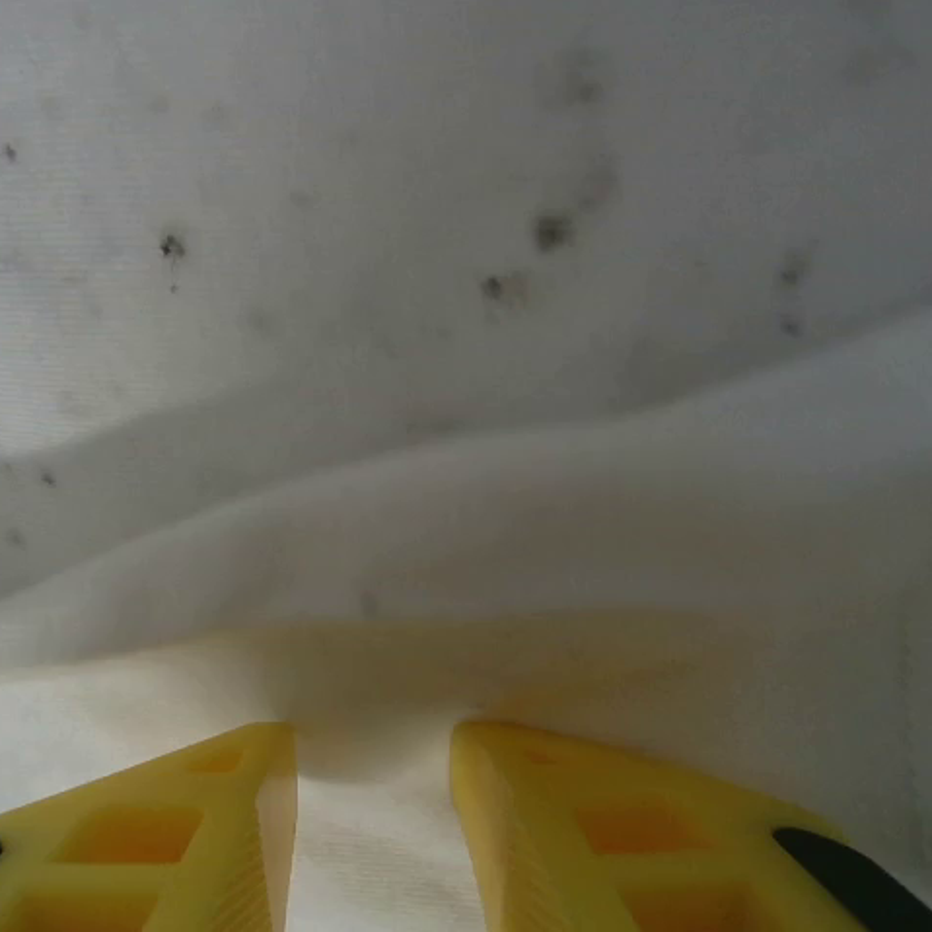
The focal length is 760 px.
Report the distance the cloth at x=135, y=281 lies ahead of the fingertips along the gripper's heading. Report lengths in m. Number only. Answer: 0.006
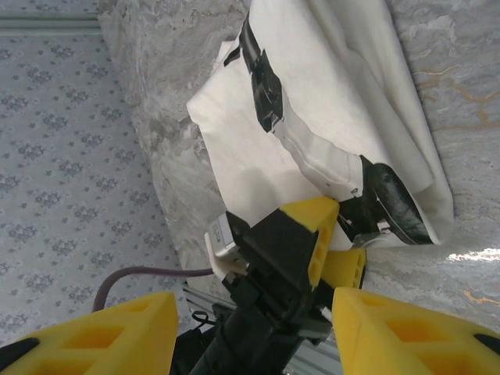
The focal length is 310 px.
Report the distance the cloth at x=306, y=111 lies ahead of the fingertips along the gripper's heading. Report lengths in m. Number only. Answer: 0.144
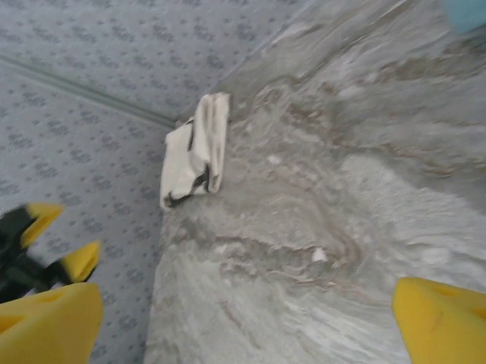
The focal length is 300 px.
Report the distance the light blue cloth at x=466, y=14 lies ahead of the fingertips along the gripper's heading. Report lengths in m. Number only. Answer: 0.229
